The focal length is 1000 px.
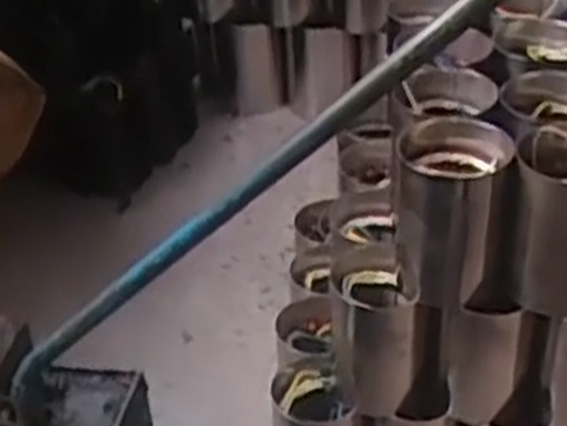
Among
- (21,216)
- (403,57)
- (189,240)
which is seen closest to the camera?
(403,57)

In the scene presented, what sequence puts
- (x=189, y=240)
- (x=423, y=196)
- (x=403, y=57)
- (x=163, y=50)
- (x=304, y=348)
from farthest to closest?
(x=163, y=50), (x=304, y=348), (x=423, y=196), (x=189, y=240), (x=403, y=57)

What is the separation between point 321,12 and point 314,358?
75.8 centimetres

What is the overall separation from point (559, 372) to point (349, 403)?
0.202 meters

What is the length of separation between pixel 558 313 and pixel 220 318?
48.4 centimetres

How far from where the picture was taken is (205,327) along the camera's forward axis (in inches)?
46.95

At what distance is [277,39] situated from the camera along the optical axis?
1.606 meters

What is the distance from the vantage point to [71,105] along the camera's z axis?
4.679ft

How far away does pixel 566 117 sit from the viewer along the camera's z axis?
2.924ft

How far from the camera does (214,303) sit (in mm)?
1226

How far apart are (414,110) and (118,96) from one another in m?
0.722

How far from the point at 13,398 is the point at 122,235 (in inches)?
33.65

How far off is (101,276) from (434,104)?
720mm

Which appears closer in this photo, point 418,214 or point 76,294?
point 418,214

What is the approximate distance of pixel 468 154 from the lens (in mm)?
837

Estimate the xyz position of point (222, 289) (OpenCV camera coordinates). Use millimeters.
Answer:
(-76, 96, 1251)

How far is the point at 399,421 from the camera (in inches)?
35.88

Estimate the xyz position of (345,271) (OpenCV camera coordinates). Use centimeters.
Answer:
(5.6, 5.3, 89.8)

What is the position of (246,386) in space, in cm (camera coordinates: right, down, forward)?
(-4.2, 20.0, 114.8)

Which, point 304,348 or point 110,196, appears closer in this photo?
point 304,348

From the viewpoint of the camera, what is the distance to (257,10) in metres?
1.623

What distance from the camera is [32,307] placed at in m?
1.455

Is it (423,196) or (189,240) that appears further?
(423,196)
